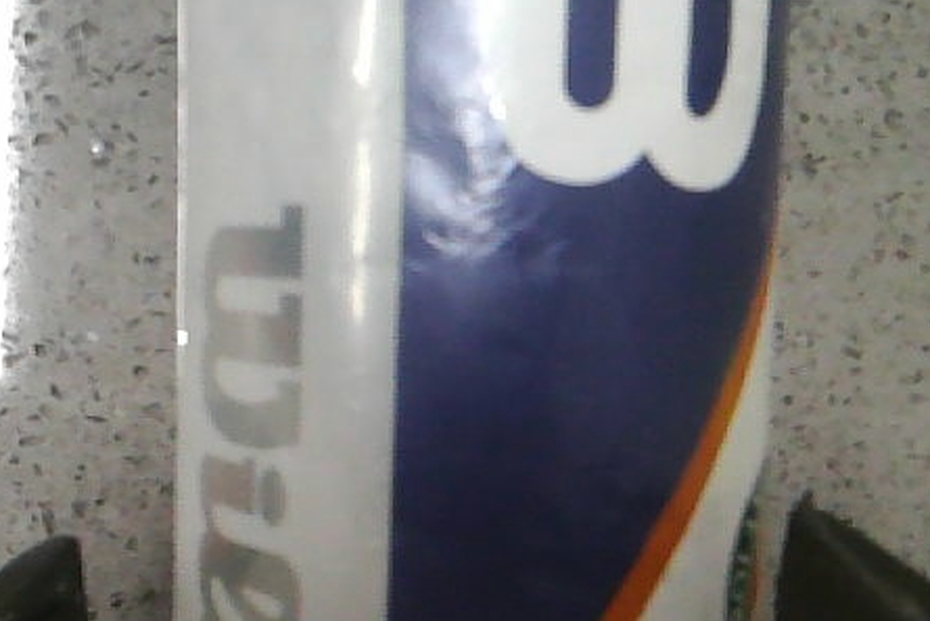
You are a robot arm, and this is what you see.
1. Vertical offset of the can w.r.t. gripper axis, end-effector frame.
up: 3.8 centimeters
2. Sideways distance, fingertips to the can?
right: 0.3 centimeters
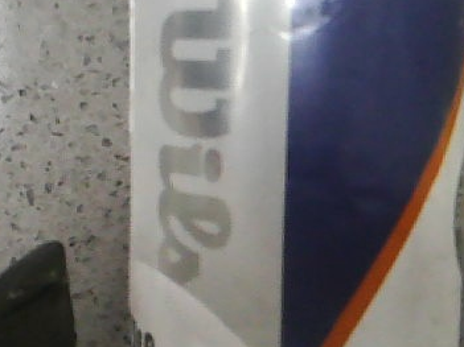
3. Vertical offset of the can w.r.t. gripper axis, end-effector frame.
up: 2.9 centimeters
